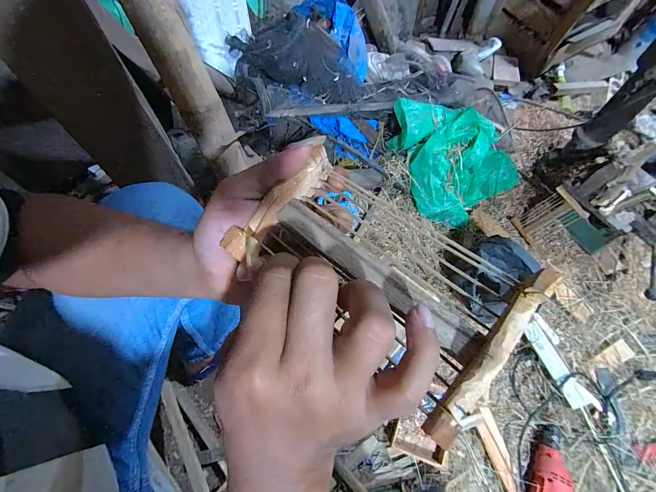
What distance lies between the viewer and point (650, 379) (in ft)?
2.434

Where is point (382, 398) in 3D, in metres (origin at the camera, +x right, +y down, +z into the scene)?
(0.025, 0.069, 0.137)

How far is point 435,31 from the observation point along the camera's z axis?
1427 millimetres

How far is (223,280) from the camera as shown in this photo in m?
0.219

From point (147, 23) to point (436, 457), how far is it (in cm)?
98.0

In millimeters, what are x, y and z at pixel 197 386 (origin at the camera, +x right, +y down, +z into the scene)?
(-324, 348, 746)

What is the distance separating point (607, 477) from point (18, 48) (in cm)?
147.8

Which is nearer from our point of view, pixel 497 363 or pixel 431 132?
pixel 497 363

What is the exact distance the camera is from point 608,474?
0.669 metres

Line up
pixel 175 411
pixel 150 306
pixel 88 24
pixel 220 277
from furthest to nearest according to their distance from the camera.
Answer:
pixel 175 411, pixel 88 24, pixel 150 306, pixel 220 277

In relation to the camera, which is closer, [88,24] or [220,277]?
[220,277]

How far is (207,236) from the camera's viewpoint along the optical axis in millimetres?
197

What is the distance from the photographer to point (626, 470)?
67.1 centimetres

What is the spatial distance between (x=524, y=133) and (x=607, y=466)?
95.6 cm

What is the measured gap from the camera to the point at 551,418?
2.316 feet

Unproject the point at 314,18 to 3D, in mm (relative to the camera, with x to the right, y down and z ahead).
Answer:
(-49, -809, 1075)

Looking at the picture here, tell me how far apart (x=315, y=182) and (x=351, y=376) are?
0.137 metres

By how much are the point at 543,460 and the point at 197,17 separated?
136.1 centimetres

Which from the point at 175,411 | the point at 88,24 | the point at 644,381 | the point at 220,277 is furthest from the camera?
the point at 644,381

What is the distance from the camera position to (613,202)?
2.441ft

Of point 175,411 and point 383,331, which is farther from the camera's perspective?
point 175,411

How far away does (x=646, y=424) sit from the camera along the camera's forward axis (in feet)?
2.355

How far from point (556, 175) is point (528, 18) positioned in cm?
76.9
